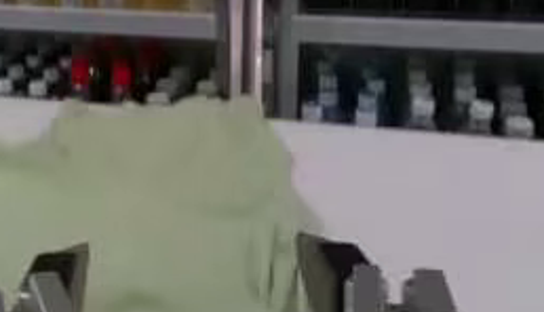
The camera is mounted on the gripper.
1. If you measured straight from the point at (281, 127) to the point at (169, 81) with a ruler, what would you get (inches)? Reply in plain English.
The point at (281, 127) and the point at (169, 81) sit about 26.8 inches from each other.
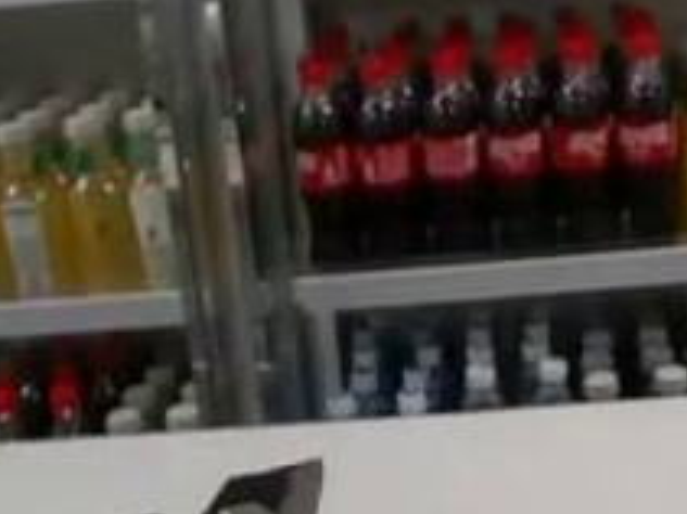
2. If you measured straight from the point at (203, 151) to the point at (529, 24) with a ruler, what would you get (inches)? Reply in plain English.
The point at (203, 151) and the point at (529, 24) sit about 17.7 inches from each other.
